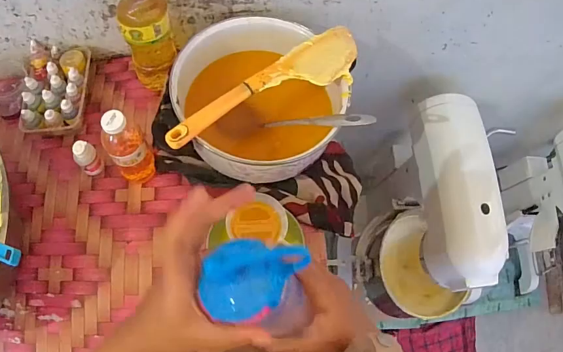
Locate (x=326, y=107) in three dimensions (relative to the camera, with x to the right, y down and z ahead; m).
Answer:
(0.074, -0.110, 0.641)

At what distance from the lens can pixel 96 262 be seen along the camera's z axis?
563 mm

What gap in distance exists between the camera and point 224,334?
265 millimetres

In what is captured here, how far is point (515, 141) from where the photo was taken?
103.8 cm

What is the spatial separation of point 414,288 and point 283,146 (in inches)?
25.01

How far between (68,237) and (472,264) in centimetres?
72.2

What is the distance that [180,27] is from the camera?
648mm

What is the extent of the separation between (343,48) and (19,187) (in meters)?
0.575

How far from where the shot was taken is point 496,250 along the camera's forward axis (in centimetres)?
69.3

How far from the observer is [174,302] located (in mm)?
268

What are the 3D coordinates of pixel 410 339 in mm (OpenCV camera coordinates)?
(466, 538, 1255)

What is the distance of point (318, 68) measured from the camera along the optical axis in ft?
1.855

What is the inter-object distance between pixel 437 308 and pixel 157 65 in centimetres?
81.3

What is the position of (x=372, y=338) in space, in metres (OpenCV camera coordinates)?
(0.073, 0.119, 0.281)

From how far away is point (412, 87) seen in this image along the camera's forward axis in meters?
0.932

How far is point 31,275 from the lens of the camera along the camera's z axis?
536 millimetres
